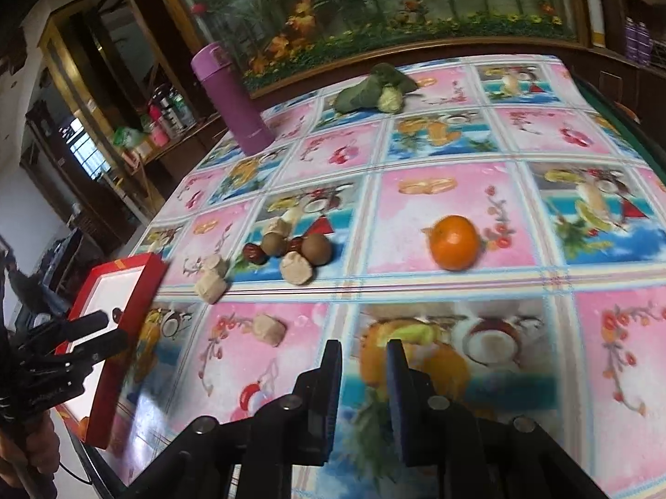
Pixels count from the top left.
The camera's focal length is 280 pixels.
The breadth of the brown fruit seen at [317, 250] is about 24 mm.
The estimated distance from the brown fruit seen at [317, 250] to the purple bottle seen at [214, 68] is 374 mm.
